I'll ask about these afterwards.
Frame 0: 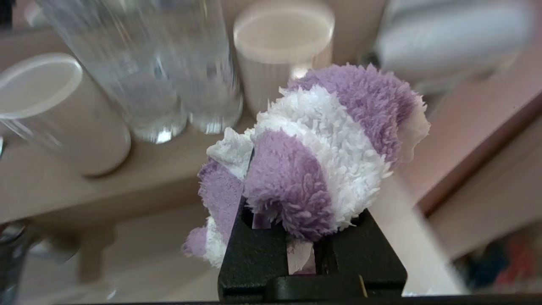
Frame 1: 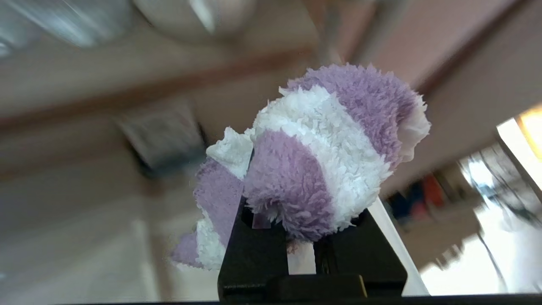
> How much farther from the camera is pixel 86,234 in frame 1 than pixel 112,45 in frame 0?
171 mm
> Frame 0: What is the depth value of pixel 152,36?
217 mm
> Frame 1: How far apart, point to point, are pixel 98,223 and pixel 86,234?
23 mm
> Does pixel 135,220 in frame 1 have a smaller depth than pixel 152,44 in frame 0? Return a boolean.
False
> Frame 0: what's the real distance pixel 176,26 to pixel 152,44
28 mm
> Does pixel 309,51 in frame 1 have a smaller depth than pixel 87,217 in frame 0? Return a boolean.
True
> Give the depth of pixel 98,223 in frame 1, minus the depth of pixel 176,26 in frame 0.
177 mm
